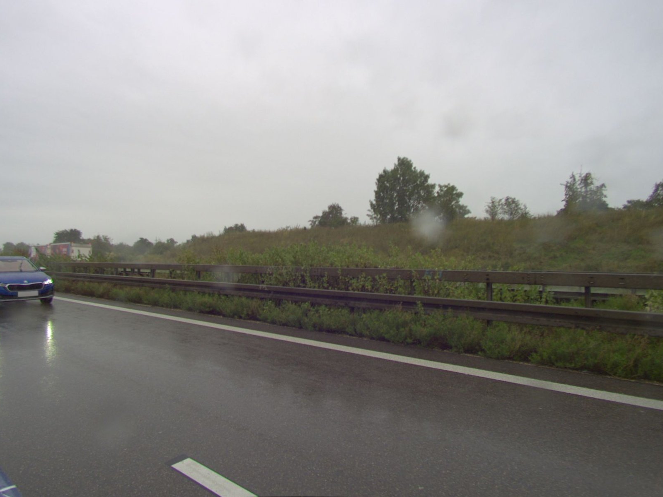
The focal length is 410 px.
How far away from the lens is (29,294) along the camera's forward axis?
11781mm

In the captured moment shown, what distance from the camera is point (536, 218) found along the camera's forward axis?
35.8m

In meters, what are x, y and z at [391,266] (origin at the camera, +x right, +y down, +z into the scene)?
(1.13, 0.33, 7.93)

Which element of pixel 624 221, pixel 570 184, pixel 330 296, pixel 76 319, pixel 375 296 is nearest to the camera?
pixel 375 296

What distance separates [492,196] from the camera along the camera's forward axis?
39.7 meters

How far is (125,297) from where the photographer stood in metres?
12.9

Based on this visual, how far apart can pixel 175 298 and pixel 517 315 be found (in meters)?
8.60

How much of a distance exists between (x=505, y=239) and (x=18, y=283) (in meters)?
31.7

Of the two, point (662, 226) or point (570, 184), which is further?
point (570, 184)

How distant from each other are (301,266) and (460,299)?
3479 mm

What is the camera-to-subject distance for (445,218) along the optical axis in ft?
138

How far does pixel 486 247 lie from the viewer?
109 ft

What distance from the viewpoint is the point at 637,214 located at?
31.5 metres

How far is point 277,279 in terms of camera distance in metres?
9.50

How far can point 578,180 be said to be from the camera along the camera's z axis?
194 feet

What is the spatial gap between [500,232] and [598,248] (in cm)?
753

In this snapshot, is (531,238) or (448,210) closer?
(531,238)

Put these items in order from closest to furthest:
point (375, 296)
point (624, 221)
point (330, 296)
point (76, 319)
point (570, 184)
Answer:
point (375, 296), point (330, 296), point (76, 319), point (624, 221), point (570, 184)

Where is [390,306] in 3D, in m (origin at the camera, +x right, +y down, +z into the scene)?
(1.02, 1.00, 7.40)

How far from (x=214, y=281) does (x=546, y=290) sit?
8220 millimetres

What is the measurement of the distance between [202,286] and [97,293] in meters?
5.82

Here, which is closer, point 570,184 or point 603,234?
point 603,234

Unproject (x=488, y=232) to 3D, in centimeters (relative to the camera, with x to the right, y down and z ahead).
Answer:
(1309, -131, 3580)
